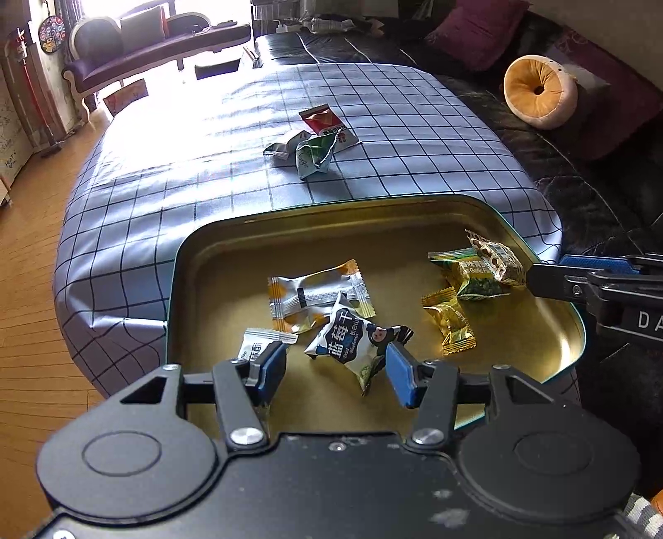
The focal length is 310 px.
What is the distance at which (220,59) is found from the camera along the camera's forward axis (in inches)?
58.40

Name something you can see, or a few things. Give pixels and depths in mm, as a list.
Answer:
- gold metal tin (289, 219): 273 mm
- white blueberry packet (348, 344): 191 mm
- blue checked cloth (414, 137): 390 mm
- red packet (325, 124): 360 mm

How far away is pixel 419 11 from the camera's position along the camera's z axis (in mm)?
1676

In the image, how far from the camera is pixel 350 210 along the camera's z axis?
28.4 centimetres

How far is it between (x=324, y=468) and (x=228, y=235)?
0.242m

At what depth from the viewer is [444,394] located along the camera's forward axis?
0.076 meters

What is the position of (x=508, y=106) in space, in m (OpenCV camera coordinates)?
(0.730, -0.719, 1.058)

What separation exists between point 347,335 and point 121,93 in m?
1.026

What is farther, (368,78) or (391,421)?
(368,78)

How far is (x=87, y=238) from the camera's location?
0.263 m

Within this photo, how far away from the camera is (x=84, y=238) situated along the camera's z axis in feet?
0.860

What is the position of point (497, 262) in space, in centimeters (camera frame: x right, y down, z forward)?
(13.7, -0.8, 24.4)

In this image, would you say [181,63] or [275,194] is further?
[181,63]

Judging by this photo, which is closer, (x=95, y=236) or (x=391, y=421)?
(x=391, y=421)

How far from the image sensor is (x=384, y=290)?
251 millimetres

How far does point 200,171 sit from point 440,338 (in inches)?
12.25

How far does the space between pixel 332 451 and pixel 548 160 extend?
1122 millimetres

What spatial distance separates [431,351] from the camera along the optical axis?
220 millimetres
